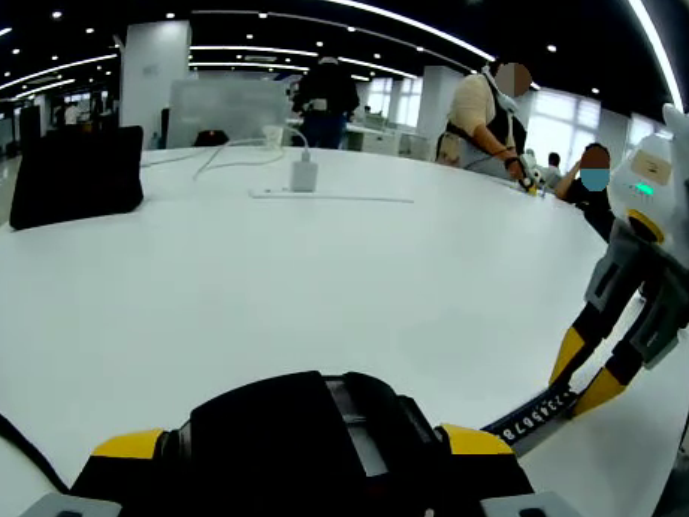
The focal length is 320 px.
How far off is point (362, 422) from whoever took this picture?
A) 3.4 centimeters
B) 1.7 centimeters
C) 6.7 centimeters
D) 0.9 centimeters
C)
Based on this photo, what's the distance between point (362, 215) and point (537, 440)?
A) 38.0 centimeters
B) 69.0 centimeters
A)
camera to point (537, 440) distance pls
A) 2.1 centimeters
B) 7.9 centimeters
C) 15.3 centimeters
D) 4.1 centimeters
C)
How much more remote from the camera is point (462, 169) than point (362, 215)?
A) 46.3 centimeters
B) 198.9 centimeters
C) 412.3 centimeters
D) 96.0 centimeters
D)
